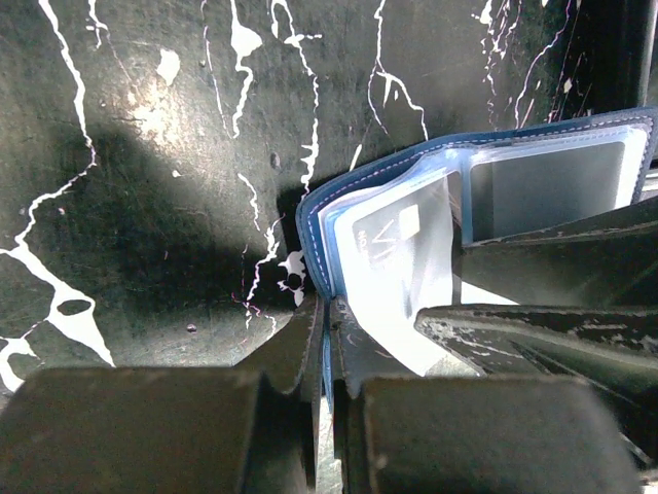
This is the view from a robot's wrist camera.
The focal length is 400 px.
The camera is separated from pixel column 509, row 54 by six inches.
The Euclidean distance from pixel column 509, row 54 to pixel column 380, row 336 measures five inches.
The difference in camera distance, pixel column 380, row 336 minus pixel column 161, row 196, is two inches.
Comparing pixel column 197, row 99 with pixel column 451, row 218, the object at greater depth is pixel column 451, row 218.
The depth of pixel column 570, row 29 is seven inches.
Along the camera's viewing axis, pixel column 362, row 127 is five inches out.
